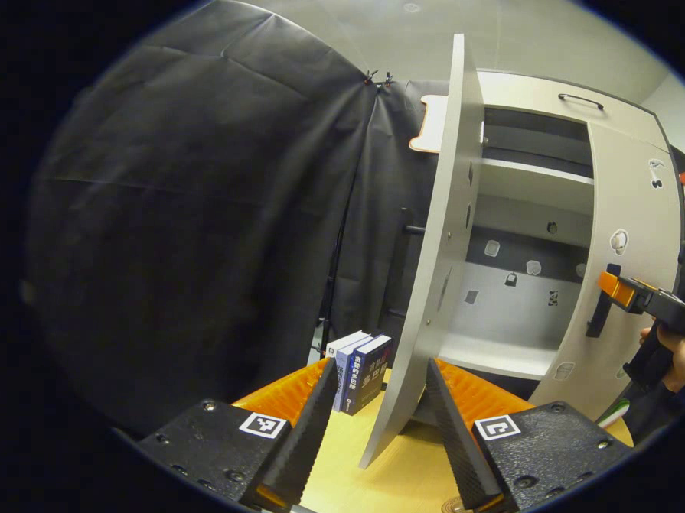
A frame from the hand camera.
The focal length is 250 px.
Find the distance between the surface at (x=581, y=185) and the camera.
286 millimeters

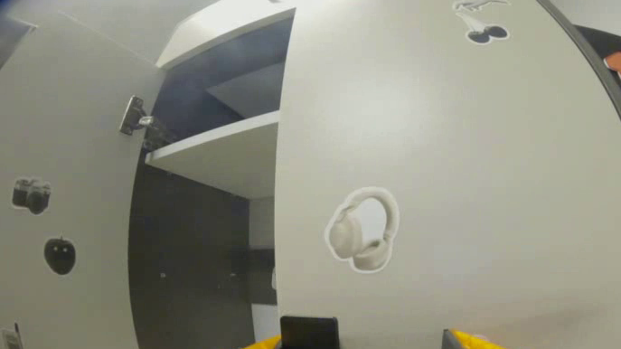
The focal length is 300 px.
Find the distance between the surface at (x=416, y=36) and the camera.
197 millimeters

